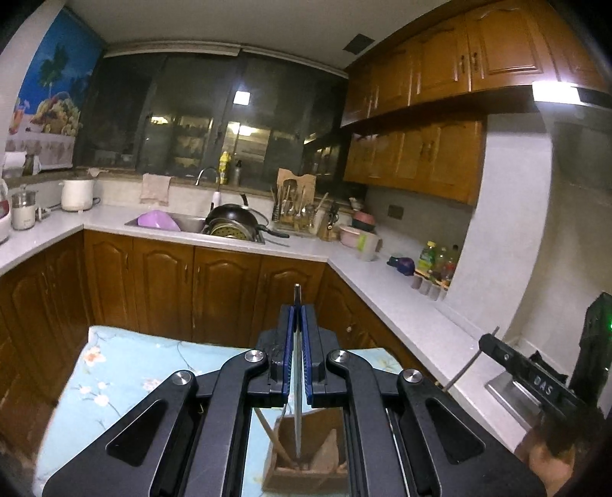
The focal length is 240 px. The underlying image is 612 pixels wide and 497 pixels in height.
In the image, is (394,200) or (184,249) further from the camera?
(394,200)

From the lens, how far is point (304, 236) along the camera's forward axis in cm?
163.1

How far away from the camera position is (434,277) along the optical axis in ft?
3.203

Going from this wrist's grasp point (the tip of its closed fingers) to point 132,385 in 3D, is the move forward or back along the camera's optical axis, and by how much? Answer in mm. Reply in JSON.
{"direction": "forward", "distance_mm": 186}

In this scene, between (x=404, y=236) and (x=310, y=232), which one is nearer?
(x=404, y=236)

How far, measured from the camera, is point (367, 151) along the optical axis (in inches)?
58.78

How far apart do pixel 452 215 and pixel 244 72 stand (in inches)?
71.86

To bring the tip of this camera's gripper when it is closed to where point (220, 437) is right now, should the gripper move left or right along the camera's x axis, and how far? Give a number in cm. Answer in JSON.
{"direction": "left", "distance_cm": 1.7}

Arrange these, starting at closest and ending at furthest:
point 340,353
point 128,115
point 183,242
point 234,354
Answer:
1. point 340,353
2. point 234,354
3. point 183,242
4. point 128,115

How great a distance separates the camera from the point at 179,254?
1.100 metres

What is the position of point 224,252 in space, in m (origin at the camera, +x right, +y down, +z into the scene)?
(-0.349, 0.005, 1.151)

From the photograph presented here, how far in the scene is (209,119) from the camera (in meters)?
1.538

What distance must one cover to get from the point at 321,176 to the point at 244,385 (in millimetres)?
1930

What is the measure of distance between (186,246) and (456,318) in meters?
1.265

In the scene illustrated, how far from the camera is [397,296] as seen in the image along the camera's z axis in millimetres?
928

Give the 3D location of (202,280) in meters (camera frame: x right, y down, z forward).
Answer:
(-0.482, 0.153, 1.169)

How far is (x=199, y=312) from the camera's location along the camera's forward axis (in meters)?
1.223

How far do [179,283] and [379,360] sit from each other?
3.386 ft

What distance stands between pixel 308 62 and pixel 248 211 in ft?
4.715

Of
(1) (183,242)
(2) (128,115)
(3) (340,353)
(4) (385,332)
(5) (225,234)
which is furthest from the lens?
(2) (128,115)

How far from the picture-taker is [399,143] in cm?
115.1

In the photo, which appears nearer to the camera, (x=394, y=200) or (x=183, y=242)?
(x=183, y=242)

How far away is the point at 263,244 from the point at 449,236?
103.1cm

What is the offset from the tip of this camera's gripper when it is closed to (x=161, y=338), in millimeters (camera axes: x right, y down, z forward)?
(-315, 174, 340)

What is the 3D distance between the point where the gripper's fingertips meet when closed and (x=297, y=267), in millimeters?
1139

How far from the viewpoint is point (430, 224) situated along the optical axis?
1.248 metres

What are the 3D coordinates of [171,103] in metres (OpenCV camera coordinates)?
(-0.973, -1.168, 1.415)
